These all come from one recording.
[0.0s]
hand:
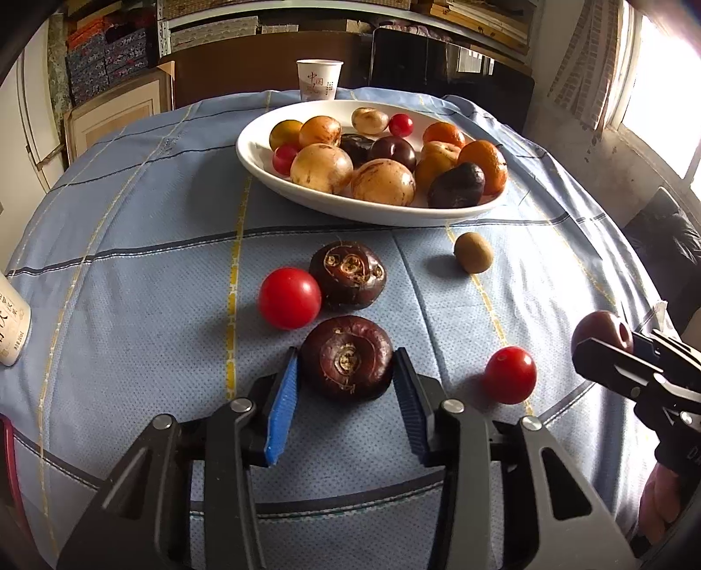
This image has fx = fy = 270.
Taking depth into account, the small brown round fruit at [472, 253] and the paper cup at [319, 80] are 35.0 cm apart.
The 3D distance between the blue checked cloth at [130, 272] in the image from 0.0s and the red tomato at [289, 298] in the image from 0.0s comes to 13.3 cm.
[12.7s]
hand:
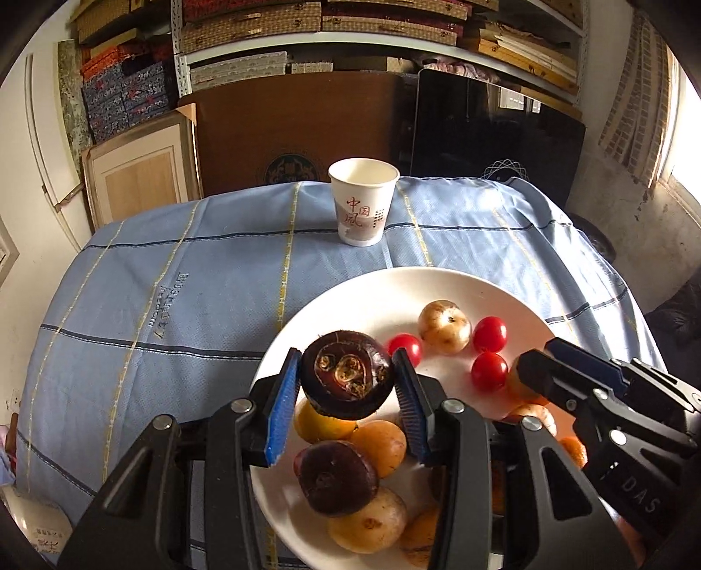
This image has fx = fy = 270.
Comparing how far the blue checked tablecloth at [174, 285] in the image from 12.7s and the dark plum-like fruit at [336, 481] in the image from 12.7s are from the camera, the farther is the blue checked tablecloth.
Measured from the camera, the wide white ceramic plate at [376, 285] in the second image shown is 22.3 cm away.
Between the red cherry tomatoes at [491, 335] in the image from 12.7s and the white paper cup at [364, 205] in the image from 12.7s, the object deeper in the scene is the white paper cup.
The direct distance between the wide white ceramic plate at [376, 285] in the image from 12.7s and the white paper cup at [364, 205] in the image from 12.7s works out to 8.8 cm.
